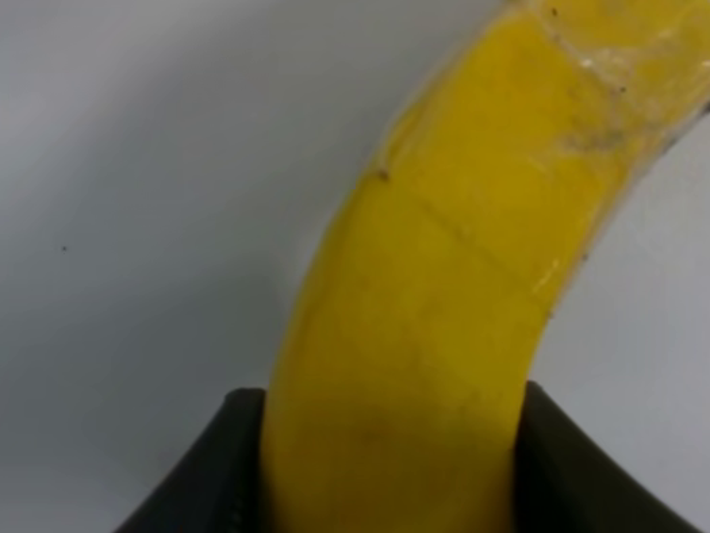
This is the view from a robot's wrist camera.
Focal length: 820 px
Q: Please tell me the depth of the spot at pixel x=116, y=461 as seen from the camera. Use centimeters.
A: 15.3 centimeters.
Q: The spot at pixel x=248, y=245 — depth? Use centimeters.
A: 15.3 centimeters.
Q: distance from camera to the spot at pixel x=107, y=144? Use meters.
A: 0.150 meters.
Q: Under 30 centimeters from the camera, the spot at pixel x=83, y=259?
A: Yes.
